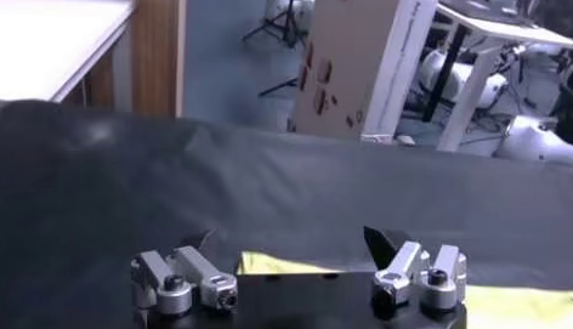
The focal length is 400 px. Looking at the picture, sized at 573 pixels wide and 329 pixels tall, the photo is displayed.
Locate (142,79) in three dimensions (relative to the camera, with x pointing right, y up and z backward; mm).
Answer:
(-364, 215, -986)

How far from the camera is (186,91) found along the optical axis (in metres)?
2.31

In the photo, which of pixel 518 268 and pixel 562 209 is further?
pixel 562 209

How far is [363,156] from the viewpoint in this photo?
463 millimetres

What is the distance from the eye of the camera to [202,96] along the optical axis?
230.4cm

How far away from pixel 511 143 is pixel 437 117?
2.197ft

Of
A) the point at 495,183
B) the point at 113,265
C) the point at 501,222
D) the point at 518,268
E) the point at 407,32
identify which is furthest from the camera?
the point at 407,32

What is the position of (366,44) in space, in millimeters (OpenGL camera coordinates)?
(235, 357, -1168)

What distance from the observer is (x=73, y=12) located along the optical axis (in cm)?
71.3

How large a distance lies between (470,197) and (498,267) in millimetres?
98

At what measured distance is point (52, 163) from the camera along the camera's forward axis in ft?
1.16

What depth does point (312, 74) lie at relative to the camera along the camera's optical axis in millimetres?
1635

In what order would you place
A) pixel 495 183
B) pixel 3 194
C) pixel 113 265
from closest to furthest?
pixel 113 265, pixel 3 194, pixel 495 183

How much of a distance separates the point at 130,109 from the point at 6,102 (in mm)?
626

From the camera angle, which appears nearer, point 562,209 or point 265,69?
point 562,209

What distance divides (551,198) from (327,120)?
1052mm

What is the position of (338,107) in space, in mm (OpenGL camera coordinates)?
(178, 199, -1382)

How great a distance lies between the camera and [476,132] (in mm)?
2525

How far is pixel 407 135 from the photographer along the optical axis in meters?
2.29

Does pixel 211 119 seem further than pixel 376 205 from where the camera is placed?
Yes

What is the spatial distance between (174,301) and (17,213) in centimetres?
22.1

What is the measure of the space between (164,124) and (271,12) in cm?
351.8

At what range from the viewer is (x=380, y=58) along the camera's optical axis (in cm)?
108.8
